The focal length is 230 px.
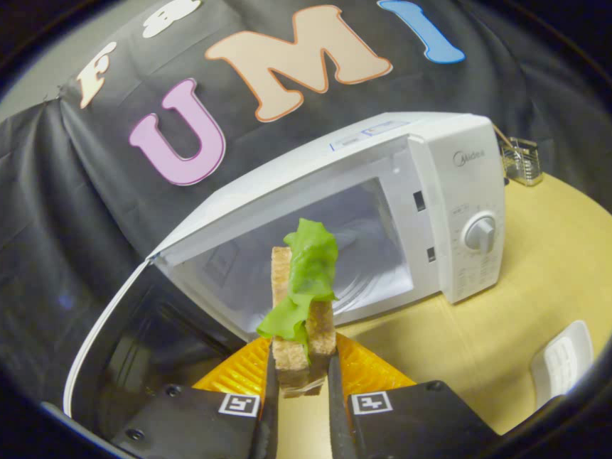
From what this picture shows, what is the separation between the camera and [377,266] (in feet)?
1.123

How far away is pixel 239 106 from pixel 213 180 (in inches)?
8.74

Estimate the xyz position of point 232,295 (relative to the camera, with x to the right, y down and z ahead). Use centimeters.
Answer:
(-12.0, 12.2, 34.4)

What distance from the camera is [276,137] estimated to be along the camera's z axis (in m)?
0.477

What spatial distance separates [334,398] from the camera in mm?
64

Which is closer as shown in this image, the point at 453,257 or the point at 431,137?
the point at 431,137

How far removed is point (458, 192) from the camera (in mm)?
170

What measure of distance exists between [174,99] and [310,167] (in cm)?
50.1

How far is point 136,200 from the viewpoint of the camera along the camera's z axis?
1.843 ft

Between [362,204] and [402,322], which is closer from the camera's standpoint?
[402,322]

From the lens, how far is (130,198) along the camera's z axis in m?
0.556

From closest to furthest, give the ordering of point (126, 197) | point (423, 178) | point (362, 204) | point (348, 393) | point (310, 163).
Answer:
1. point (348, 393)
2. point (423, 178)
3. point (310, 163)
4. point (362, 204)
5. point (126, 197)

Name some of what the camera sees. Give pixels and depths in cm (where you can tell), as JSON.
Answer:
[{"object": "white microwave oven", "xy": [454, 190], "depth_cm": 17.0}, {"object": "food", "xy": [303, 311], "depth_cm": 11.2}, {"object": "door", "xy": [129, 347]}]

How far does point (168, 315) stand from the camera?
0.217m

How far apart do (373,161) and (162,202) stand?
2.028 ft

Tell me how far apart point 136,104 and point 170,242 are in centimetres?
54.5

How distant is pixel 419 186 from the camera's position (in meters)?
0.198

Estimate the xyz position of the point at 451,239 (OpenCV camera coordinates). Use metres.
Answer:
(0.148, 0.010, 0.196)
